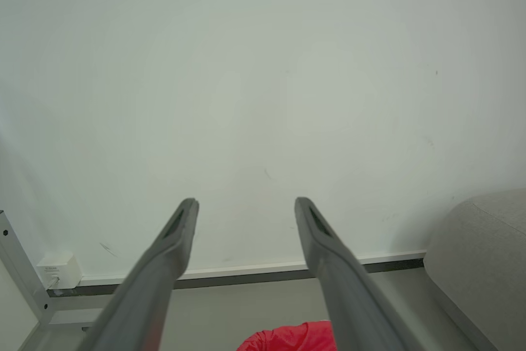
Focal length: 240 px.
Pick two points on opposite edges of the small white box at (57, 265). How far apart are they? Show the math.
Physical span ≈ 10.5 cm
Edge pixels: (56, 253), (61, 288)
Span in the image = √((61 − 56)² + (288 − 253)²) = 35 px
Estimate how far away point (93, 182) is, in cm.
60.2
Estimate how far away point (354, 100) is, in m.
0.554
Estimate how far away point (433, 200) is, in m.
0.677
